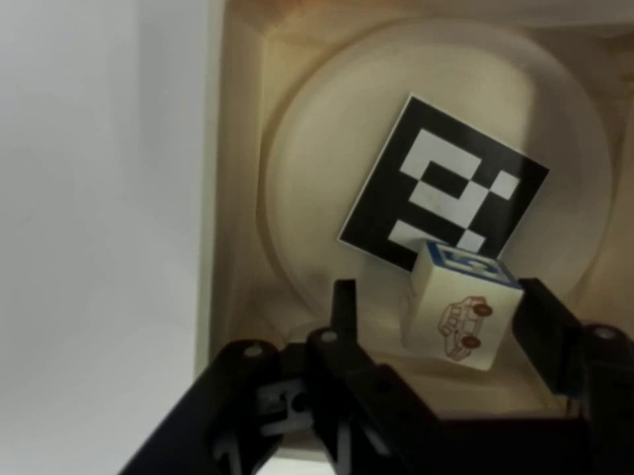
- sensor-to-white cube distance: 0.14 metres.
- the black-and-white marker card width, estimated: 0.05 metres.
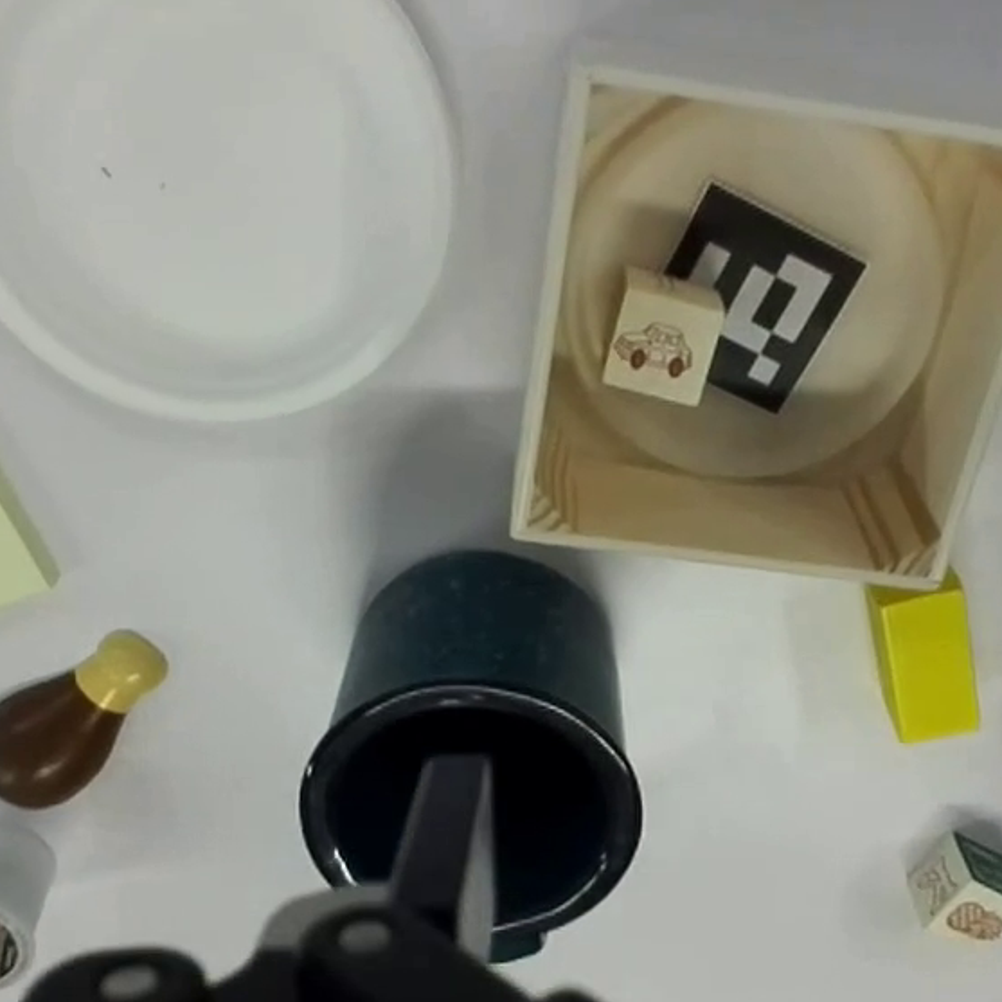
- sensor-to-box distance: 0.42 metres.
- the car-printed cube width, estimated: 0.03 metres.
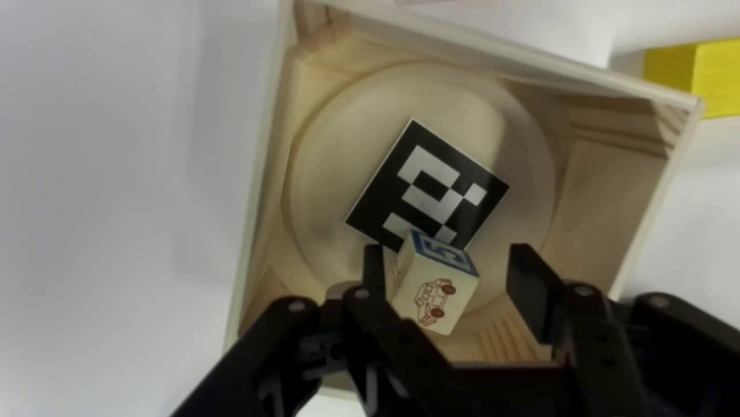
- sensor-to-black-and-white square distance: 0.18 metres.
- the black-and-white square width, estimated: 0.05 metres.
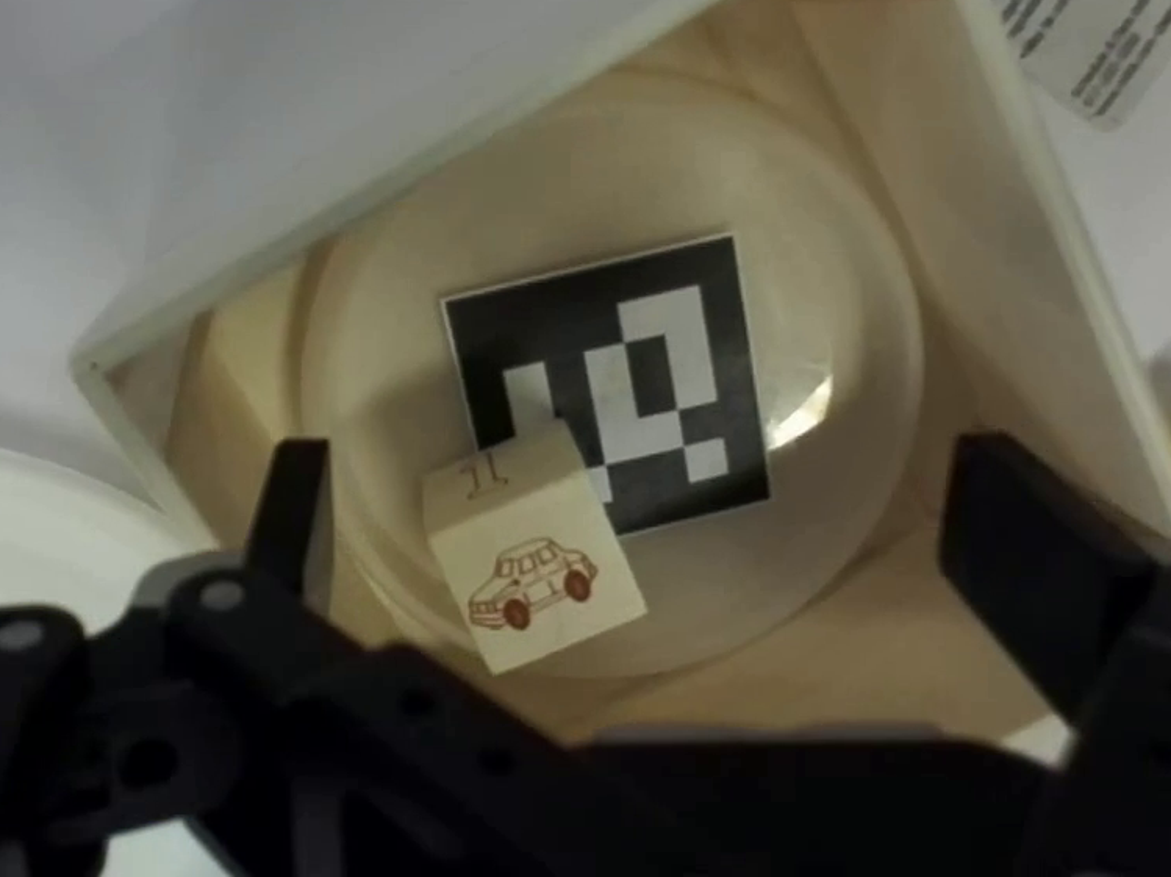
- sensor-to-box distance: 0.18 metres.
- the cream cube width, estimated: 0.03 metres.
